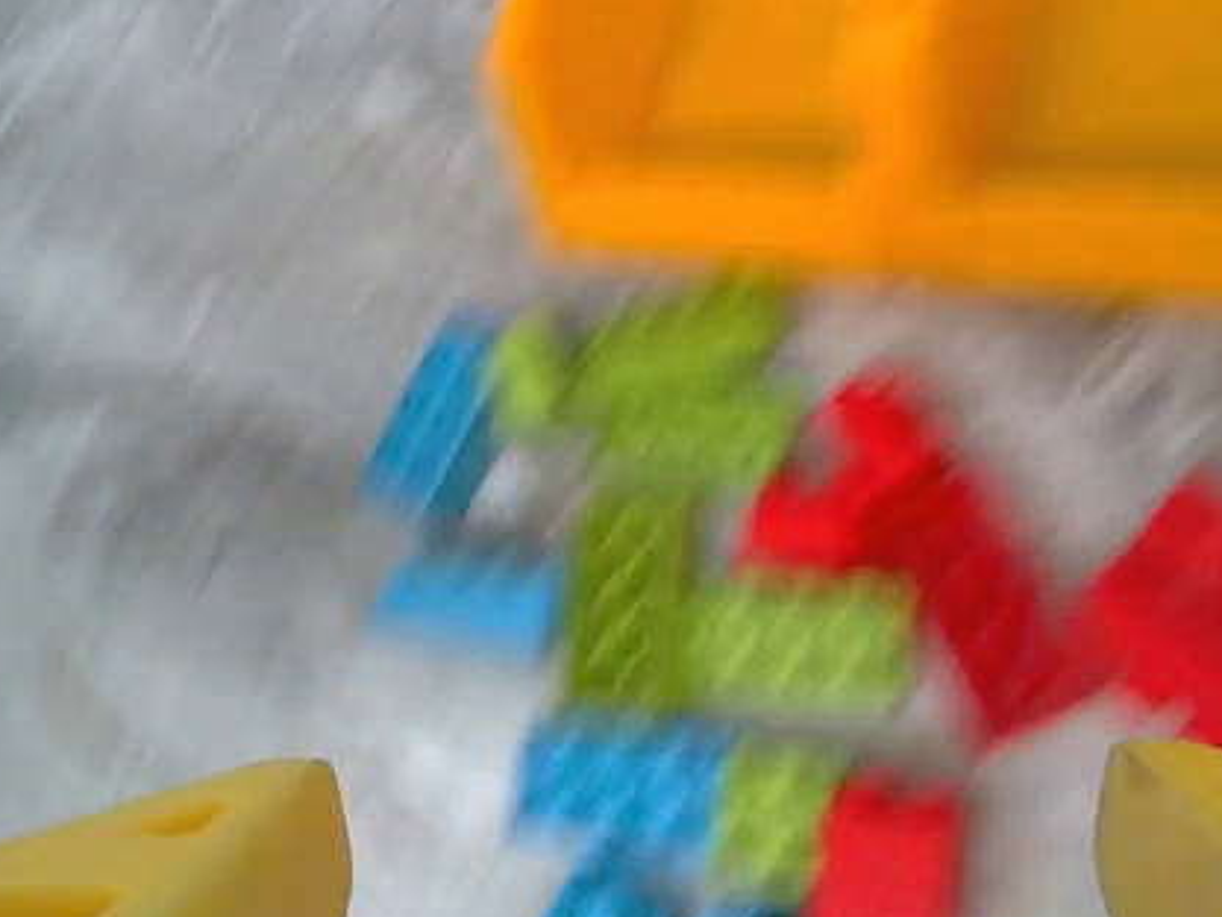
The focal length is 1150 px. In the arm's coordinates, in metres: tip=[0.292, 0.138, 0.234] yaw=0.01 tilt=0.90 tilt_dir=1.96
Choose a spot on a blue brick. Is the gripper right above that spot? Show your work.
Blue brick: pixel (427, 468)
Going straight down, the gripper lands at: (1098, 806)
Offset right in the image ≈ -0.193 m
Offset up in the image ≈ 0.106 m
Image right, in the arm's axes = (cos(yaw), sin(yaw)) = (cos(0.01), sin(0.01)) = (1.000, 0.010)
Image up, in the arm's axes = (-sin(yaw), cos(yaw)) = (-0.010, 1.000)
Move = offset right * image right + offset up * image up = -0.193 * (1.000, 0.010) + 0.106 * (-0.010, 1.000) = (-0.194, 0.104) m
Target = tip + move = (0.292, 0.138) + (-0.194, 0.104) = (0.098, 0.242) m
Distance to move = sqrt((-0.194)^2 + 0.104^2) = 0.220 m
Lined up (within 0.02 m)? 0.220 >= 0.02, so no
